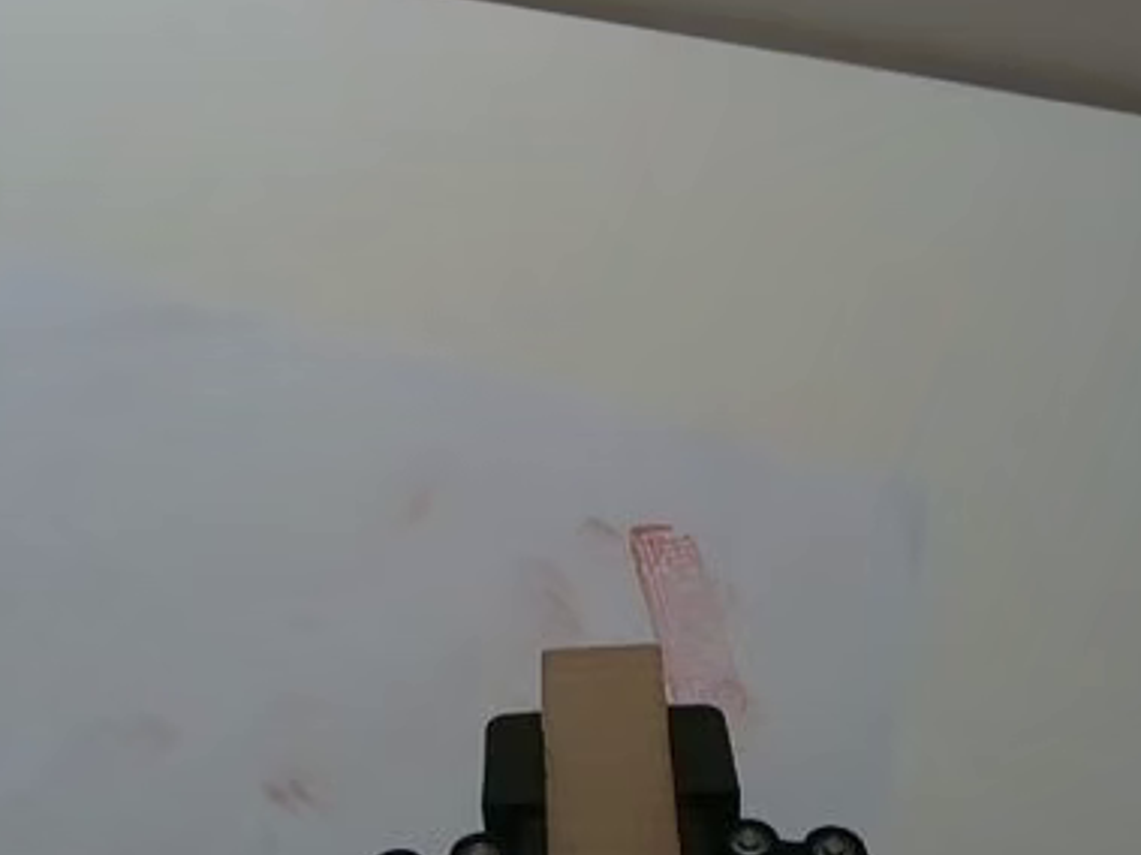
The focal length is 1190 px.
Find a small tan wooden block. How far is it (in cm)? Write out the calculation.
Location: (609, 739)
Edge pixels: (550, 818), (676, 810)
Size in the image = √((676 - 550)² + (818 - 810)²) = 126 px
Actual size ≈ 1.6 cm
Distance from the camera = focal length × actual size / size in the image = 1190 × 1.6 / 126 = 15.1 cm
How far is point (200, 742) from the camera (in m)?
0.202
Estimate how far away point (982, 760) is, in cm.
20.6
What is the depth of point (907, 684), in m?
0.214
